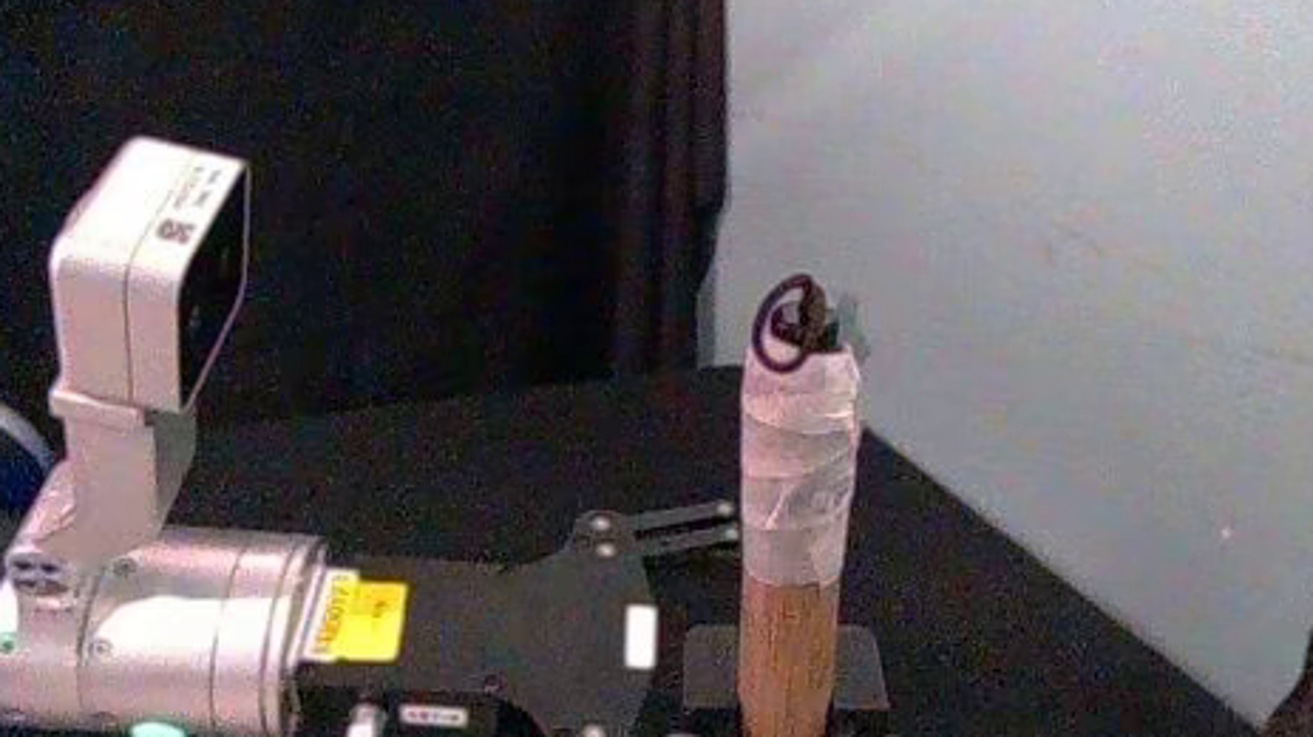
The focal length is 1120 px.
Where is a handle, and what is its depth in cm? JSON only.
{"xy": [789, 616], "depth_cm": 13.2}
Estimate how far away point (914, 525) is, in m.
0.65
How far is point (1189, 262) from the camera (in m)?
0.51
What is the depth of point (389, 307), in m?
0.88
